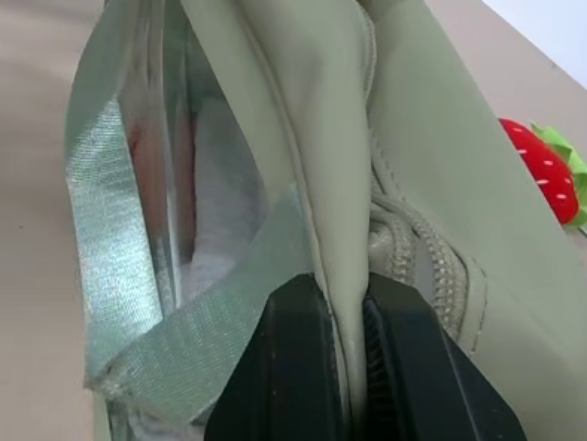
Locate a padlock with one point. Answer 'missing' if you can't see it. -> missing
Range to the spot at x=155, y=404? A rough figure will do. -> It's roughly 12 centimeters from the lens.
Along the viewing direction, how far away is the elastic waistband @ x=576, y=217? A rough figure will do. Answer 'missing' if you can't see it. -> missing
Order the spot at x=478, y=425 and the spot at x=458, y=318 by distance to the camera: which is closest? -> It looks like the spot at x=478, y=425 is nearer.
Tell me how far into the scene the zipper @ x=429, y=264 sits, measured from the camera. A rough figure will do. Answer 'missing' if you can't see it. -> It's roughly 10 centimeters from the lens.
